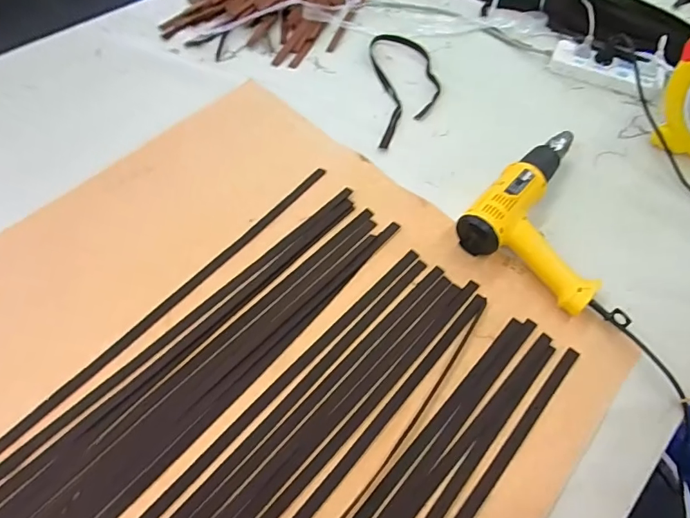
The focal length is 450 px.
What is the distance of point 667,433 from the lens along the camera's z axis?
50.8 cm

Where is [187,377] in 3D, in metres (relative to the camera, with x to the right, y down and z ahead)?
(-0.193, 0.146, 0.572)

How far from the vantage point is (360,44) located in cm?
91.5

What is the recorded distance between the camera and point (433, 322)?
601 millimetres

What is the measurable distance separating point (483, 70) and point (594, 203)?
349mm

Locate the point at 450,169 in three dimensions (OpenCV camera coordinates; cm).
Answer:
(17.9, -15.1, 75.3)

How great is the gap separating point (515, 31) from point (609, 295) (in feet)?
2.018

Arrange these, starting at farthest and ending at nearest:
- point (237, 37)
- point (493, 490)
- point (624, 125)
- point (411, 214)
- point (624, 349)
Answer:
point (237, 37)
point (624, 125)
point (411, 214)
point (624, 349)
point (493, 490)

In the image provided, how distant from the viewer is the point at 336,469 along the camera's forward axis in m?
0.510

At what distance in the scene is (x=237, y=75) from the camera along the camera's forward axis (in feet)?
2.866

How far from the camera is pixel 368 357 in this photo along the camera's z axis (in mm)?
577

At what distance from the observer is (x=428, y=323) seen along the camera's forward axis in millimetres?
600

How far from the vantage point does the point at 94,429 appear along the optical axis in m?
0.542

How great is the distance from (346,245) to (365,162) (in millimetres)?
163

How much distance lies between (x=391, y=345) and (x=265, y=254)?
22.4cm

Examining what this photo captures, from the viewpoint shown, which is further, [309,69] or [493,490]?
[309,69]

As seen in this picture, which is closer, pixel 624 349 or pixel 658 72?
pixel 624 349

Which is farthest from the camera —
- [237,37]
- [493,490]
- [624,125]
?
[237,37]

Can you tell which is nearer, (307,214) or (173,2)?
(307,214)

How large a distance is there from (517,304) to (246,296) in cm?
37.1

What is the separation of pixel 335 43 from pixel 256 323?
2.016 feet

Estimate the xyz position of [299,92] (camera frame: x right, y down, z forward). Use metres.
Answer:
(-0.082, -0.309, 0.846)

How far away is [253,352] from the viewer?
58.6cm
